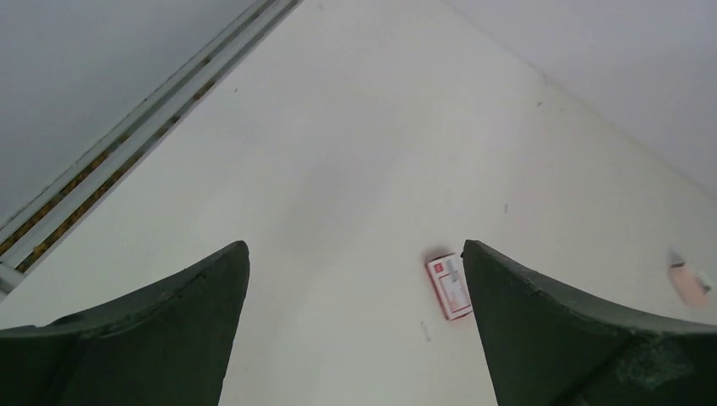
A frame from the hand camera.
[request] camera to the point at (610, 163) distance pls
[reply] 615 millimetres
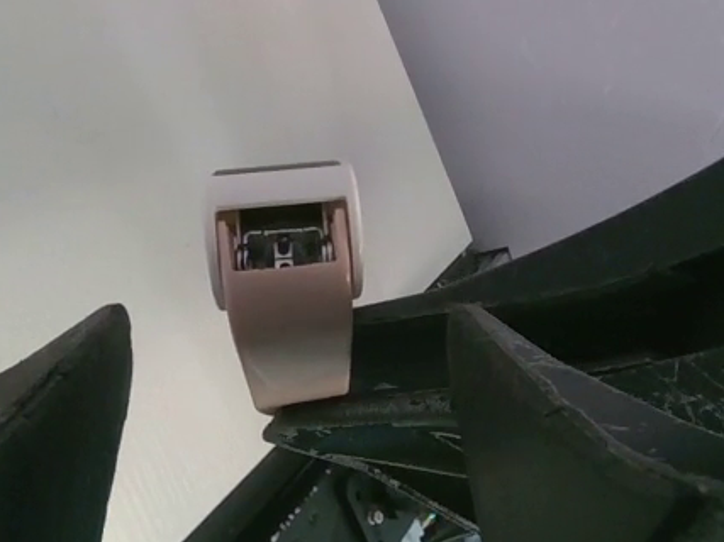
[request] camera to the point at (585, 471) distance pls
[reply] 82 millimetres
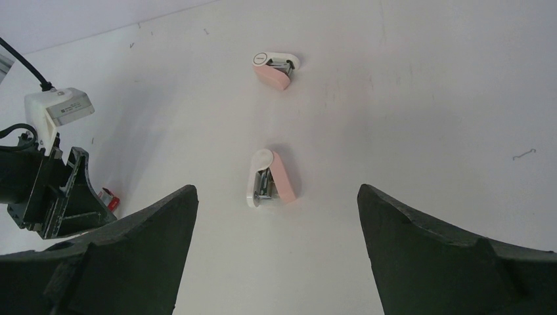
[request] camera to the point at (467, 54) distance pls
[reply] 330 millimetres
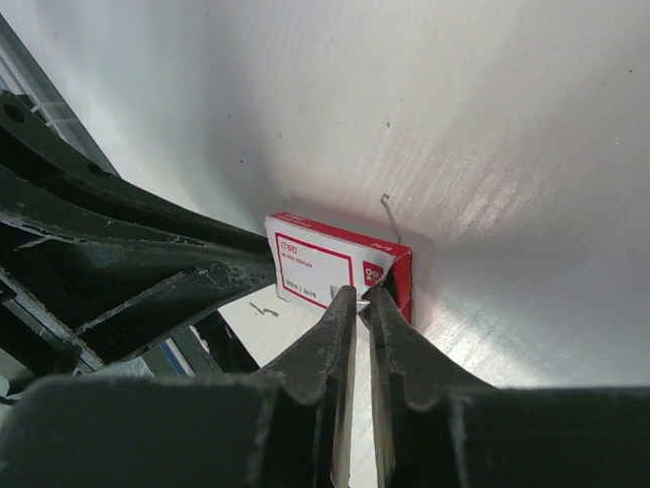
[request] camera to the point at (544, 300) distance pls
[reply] 117 millimetres
